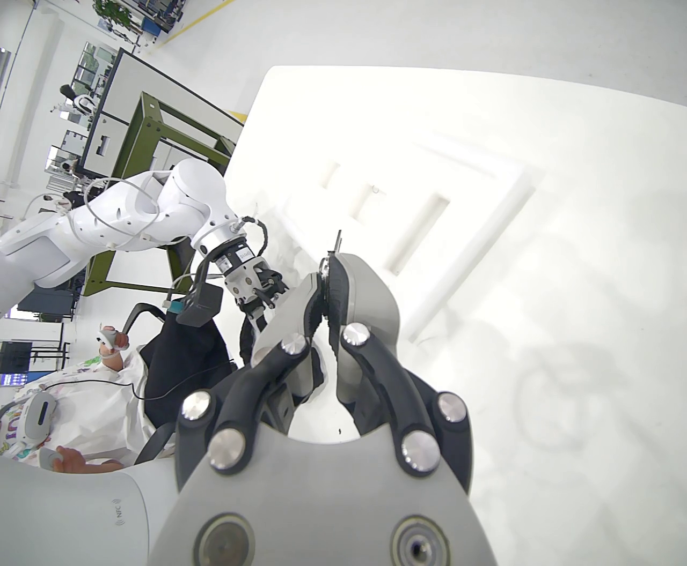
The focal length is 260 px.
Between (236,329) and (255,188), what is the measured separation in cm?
31.4

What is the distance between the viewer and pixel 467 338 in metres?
0.261

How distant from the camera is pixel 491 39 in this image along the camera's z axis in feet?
2.848

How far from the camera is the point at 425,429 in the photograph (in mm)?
61

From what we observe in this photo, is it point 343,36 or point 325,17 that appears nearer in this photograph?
point 343,36

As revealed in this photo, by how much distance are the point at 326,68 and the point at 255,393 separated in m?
0.565

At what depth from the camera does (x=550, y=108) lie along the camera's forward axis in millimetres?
227

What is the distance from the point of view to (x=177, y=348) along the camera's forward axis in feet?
2.411

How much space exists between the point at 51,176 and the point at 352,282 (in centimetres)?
605.9

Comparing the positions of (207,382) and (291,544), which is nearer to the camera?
(291,544)

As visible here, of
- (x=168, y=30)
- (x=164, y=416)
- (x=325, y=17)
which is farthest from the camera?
(x=168, y=30)

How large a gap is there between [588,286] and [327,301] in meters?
0.234

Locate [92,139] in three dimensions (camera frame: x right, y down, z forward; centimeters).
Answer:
(-137.1, -78.3, 137.4)

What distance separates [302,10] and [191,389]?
2448 millimetres

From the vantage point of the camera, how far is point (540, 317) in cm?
22.1

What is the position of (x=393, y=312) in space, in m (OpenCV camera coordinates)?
(0.023, 0.014, 0.098)

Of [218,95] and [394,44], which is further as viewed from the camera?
[218,95]

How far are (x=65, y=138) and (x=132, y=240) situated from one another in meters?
6.002

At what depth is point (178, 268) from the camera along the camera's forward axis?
1.236m

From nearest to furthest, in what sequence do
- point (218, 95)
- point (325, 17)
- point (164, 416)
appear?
point (164, 416) → point (325, 17) → point (218, 95)

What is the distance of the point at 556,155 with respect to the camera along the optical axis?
223mm

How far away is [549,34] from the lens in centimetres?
74.5

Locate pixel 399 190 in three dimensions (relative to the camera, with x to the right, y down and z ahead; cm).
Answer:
(7.9, -10.1, 30.0)
